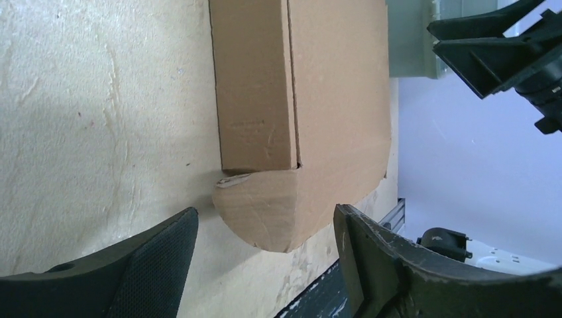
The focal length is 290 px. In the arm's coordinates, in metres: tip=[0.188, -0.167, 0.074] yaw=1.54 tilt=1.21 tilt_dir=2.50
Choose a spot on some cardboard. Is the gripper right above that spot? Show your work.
Cardboard: pixel (303, 95)
Spot straight below the gripper: (224, 203)
Offset right in the image ≈ 0.038 m
Offset up in the image ≈ 0.068 m
Image right, in the arm's axes = (cos(yaw), sin(yaw)) = (cos(1.54), sin(1.54)) = (0.031, 1.000)
Image up, in the arm's axes = (-sin(yaw), cos(yaw)) = (-1.000, 0.031)
Move = offset right × image right + offset up × image up = 0.038 × (0.031, 1.000) + 0.068 × (-1.000, 0.031) = (-0.067, 0.040) m
Goal = tip + move = (0.188, -0.167) + (-0.067, 0.040) = (0.121, -0.127) m
Distance to move = √((-0.067)² + 0.040²) = 0.078 m
Lined up (within 0.02 m)? 0.078 ≥ 0.02, so no
